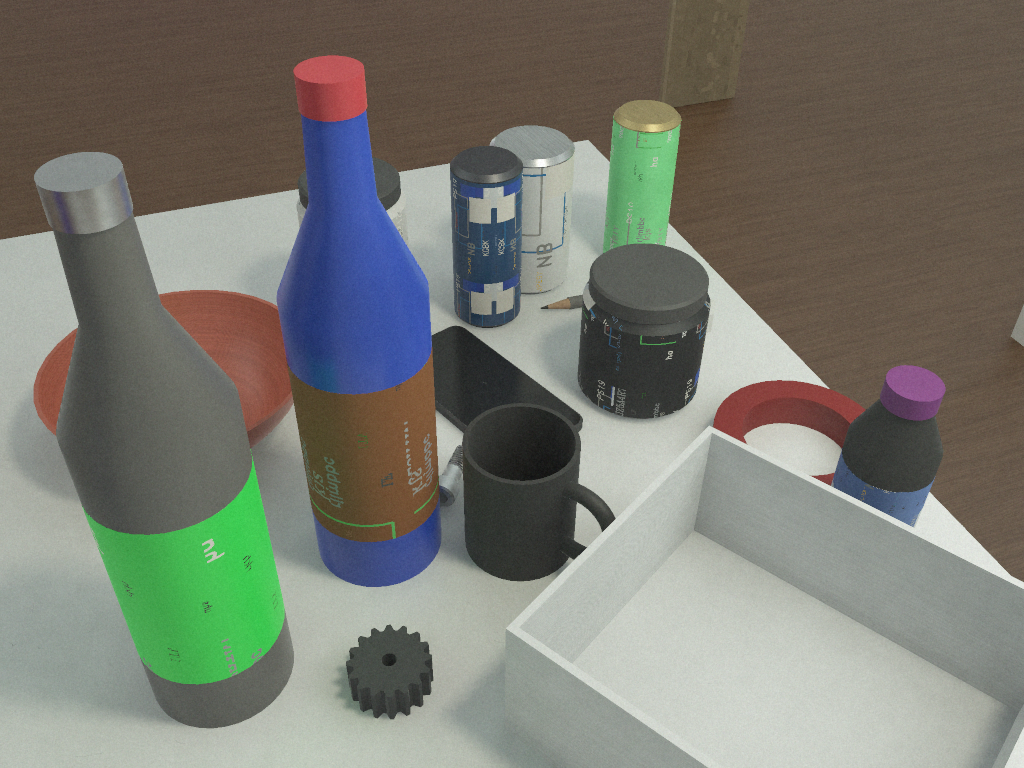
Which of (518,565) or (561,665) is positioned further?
(518,565)

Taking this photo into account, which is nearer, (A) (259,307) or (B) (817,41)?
(A) (259,307)

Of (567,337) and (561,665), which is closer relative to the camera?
(561,665)

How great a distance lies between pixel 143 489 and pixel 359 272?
137 millimetres

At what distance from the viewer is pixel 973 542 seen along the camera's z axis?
0.627 metres

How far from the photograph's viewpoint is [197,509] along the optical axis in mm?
428

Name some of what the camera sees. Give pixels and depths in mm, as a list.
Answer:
- can [641,173]: 794 mm
- jar [643,330]: 659 mm

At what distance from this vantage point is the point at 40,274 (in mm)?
845

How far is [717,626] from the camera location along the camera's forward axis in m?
0.573

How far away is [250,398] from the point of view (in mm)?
717

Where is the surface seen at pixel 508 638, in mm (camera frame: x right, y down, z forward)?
(-2, 120, 474)

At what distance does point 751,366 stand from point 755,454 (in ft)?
0.686

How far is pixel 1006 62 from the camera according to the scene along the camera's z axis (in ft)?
11.147

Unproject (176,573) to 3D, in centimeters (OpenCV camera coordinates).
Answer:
(-14.8, 8.4, 44.5)

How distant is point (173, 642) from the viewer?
1.562 feet

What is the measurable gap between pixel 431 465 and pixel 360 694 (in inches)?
5.03

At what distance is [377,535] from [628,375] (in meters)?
0.213

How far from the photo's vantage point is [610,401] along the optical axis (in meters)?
0.703
